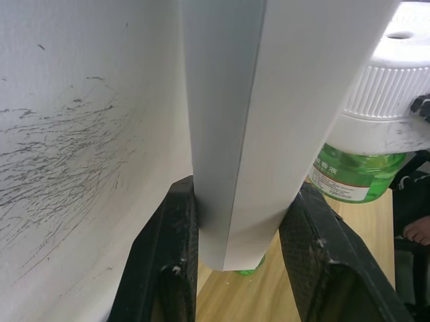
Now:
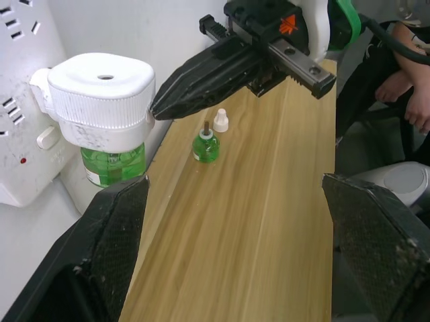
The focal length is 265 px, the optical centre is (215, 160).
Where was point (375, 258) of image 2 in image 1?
on the gripper
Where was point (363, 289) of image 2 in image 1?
on the gripper
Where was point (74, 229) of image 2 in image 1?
on the gripper
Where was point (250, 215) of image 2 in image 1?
out of view
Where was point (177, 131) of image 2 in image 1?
hidden
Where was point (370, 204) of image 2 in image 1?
on the gripper
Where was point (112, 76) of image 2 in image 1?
moved
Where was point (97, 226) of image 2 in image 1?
on the gripper
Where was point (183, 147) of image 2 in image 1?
hidden
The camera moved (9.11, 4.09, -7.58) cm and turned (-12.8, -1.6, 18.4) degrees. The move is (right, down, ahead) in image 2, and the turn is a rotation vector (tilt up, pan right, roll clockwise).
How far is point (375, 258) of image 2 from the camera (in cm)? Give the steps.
In image 1: it moves with the camera, so can't triangulate
Estimated depth ≈ 7.1 cm
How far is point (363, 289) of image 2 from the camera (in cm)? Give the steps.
In image 1: it moves with the camera, so can't triangulate
Estimated depth ≈ 7.6 cm
